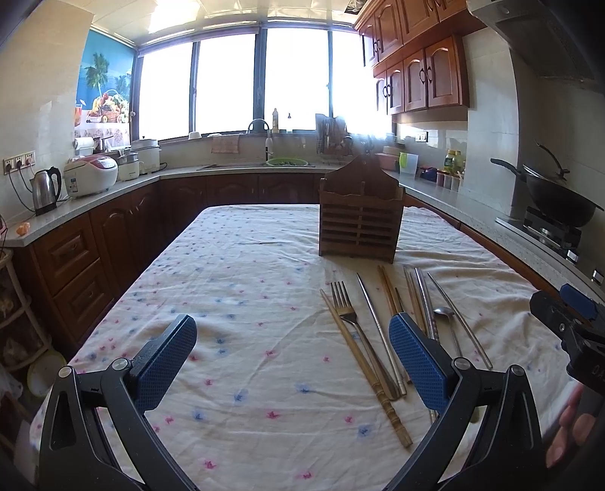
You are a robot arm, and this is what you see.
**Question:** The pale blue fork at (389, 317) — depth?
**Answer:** I can't tell, because I don't see any pale blue fork.

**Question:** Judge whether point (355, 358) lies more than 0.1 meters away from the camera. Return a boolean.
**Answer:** True

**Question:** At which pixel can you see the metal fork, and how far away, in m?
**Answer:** (346, 306), 0.307 meters

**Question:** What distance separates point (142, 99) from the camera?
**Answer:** Around 1.785 meters.

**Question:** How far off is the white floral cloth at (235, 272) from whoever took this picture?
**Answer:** Around 0.383 meters.

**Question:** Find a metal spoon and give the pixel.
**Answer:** (443, 311)

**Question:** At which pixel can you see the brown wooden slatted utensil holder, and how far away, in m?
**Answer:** (361, 223), 0.406 meters

